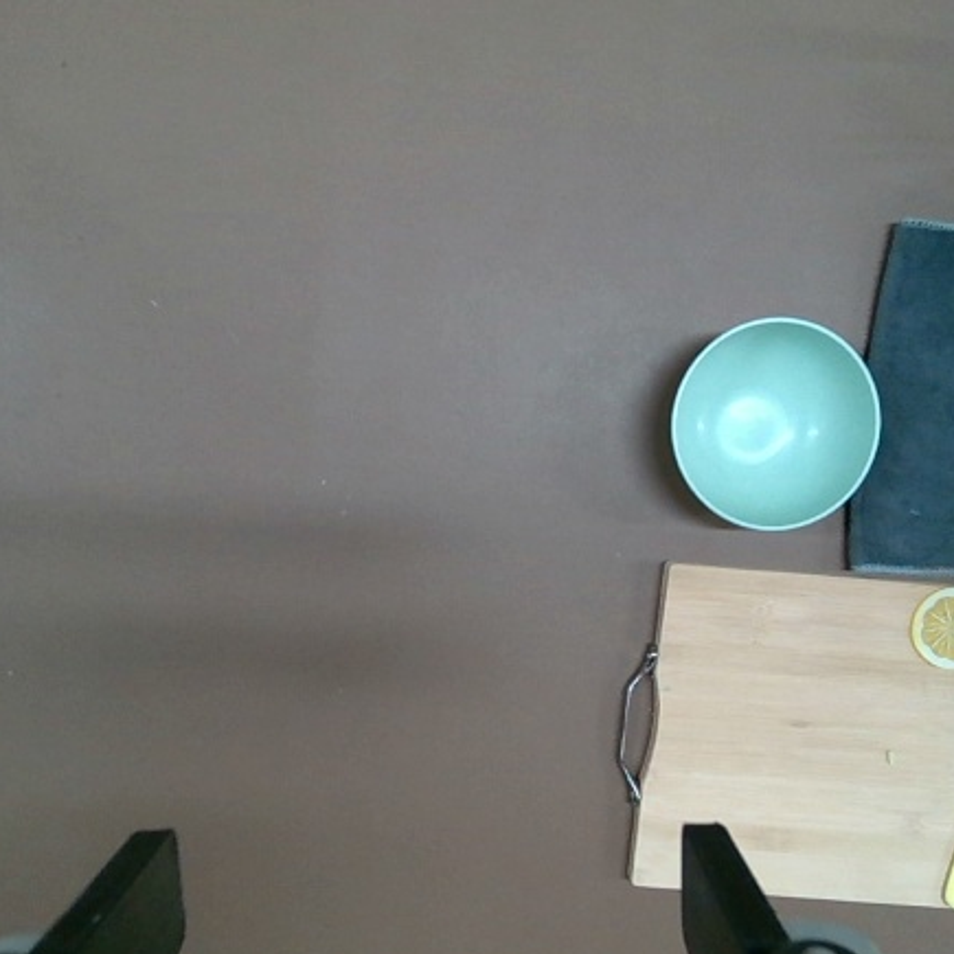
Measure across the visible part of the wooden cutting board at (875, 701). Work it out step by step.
Actual size ≈ 23.4 cm
Edge pixels: (862, 899), (884, 582)
Size in the image = √((884 − 862)² + (899 − 582)²) = 318 px
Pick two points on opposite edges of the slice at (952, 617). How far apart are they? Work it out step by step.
Actual size ≈ 5.7 cm
Edge pixels: (952, 588), (952, 667)
Size in the image = 667 − 588 = 79 px
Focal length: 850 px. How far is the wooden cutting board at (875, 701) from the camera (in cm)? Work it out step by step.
Distance from the camera = focal length × actual size / size in the image = 850 × 23.4 / 318 = 62.5 cm
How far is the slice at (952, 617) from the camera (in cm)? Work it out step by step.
Distance from the camera = focal length × actual size / size in the image = 850 × 5.7 / 79 = 61.3 cm
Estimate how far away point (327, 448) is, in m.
0.578
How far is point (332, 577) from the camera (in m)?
0.589
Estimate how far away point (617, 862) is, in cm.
61.6
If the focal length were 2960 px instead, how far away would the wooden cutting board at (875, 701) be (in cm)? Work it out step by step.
Distance from the camera = focal length × actual size / size in the image = 2960 × 23.4 / 318 = 217.8 cm
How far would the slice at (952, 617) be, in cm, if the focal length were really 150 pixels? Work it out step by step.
Distance from the camera = focal length × actual size / size in the image = 150 × 5.7 / 79 = 10.8 cm
